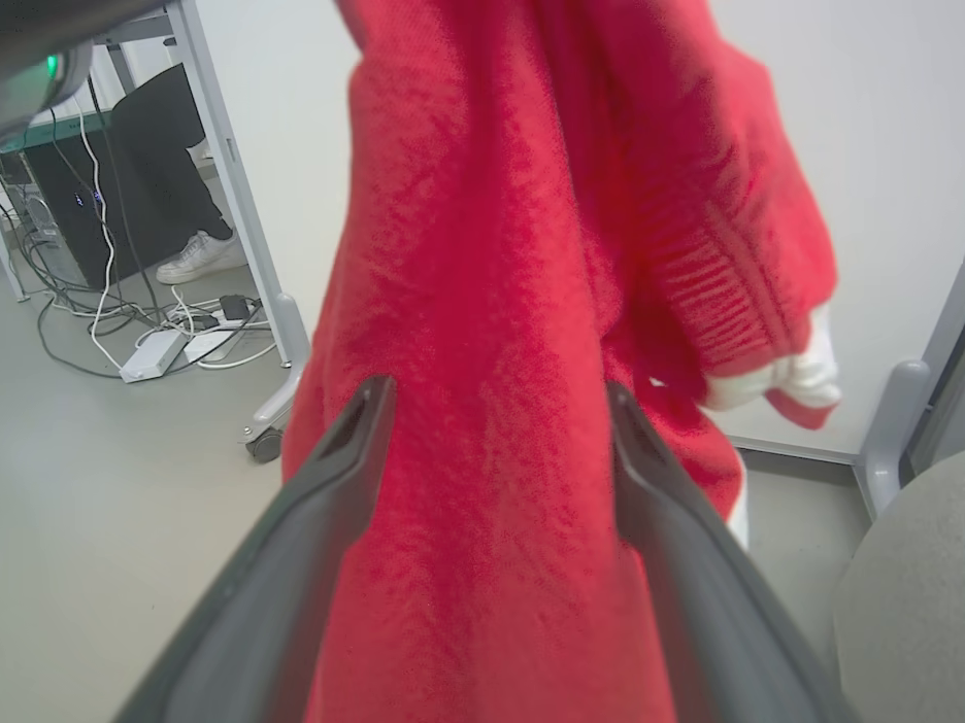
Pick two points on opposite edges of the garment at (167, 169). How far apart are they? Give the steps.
True span ≈ 46.1 cm
Edge pixels: (143, 83), (187, 239)
Apparent span = √((187 - 143)² + (239 - 83)²) = 162 px
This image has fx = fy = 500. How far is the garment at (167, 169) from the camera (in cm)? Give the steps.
Depth = focal length × true span / apparent span = 500 × 46.1 / 162 = 142.3 cm
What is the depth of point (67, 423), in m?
1.03
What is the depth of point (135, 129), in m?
1.41
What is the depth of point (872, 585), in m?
0.41
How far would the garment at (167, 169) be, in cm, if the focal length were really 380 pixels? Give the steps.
Depth = focal length × true span / apparent span = 380 × 46.1 / 162 = 108.1 cm
